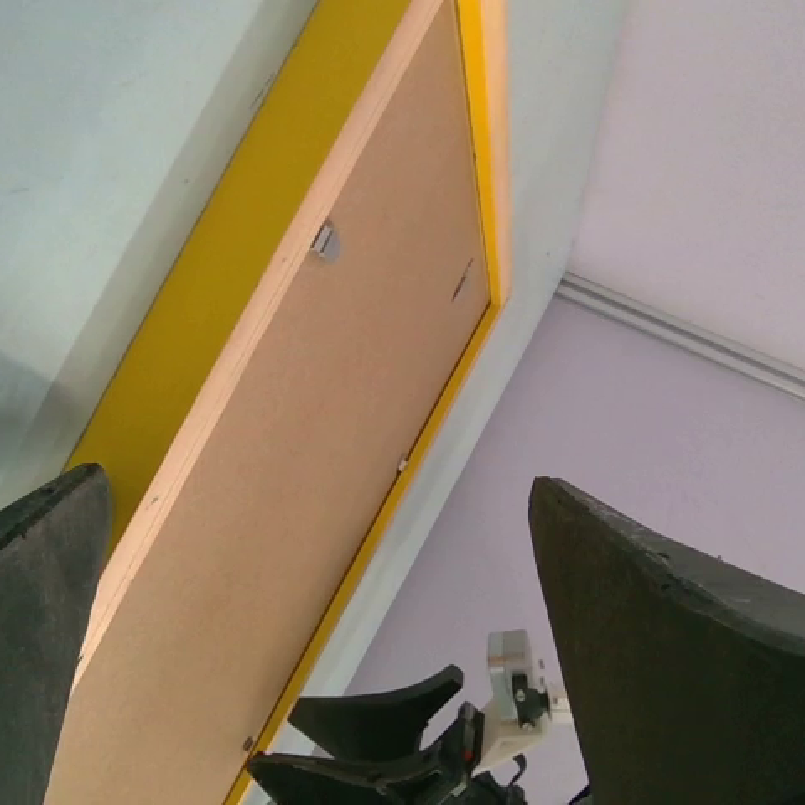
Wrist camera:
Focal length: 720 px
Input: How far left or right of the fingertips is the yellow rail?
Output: 1.8 cm left.
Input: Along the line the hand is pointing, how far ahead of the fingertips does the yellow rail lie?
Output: 4.3 cm.
